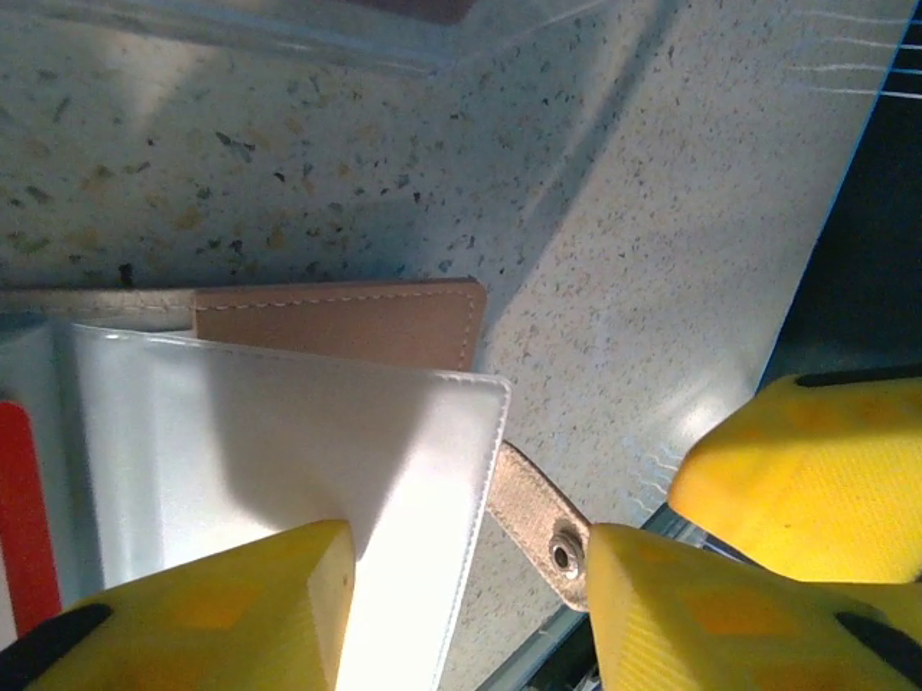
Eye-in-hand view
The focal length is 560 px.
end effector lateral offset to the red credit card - Left: 2.4in.
